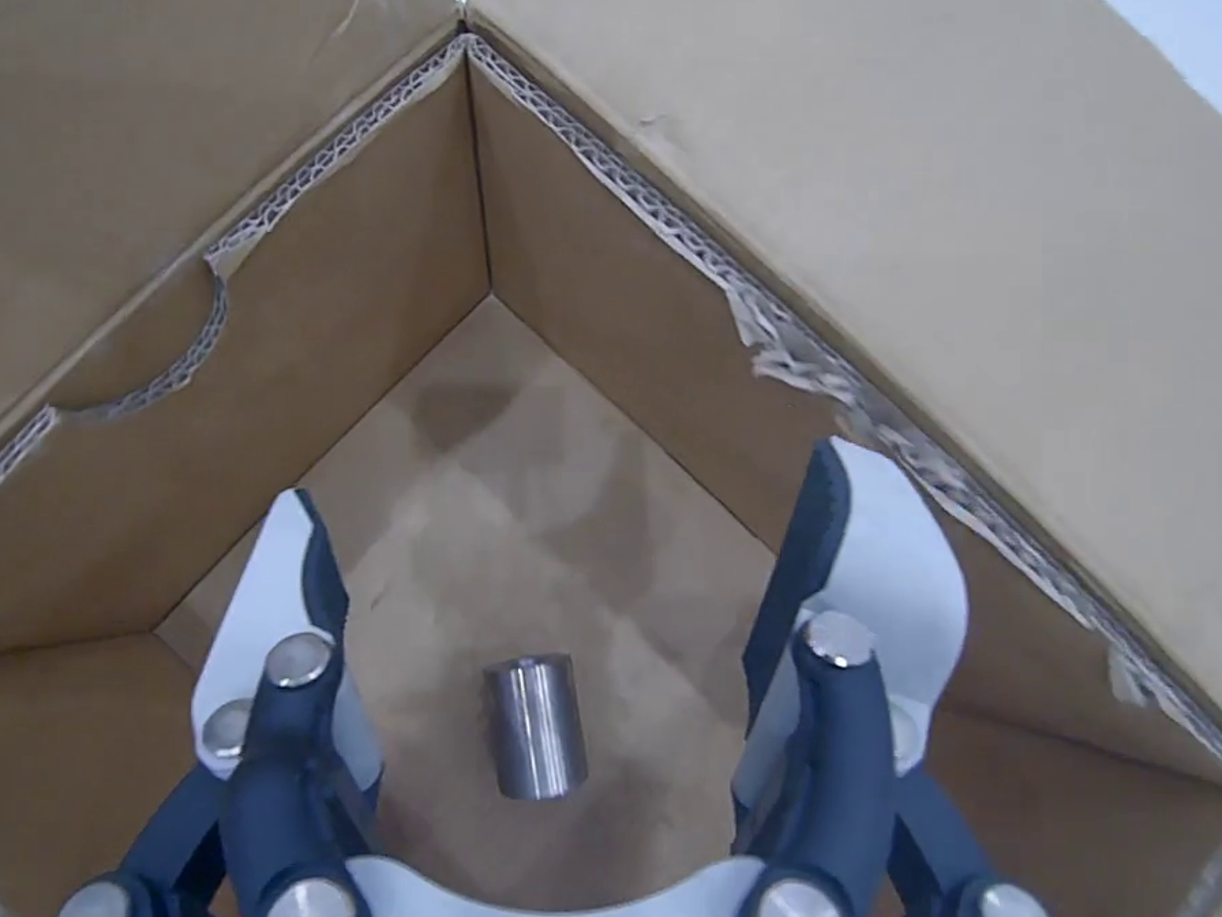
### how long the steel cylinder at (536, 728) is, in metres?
0.053 m.

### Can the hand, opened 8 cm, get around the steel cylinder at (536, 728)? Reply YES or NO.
YES.

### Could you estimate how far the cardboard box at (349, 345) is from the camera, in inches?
9.6 in.

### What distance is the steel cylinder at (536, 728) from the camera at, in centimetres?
25.5 cm.

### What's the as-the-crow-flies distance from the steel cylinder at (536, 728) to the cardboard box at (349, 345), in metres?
0.161 m.

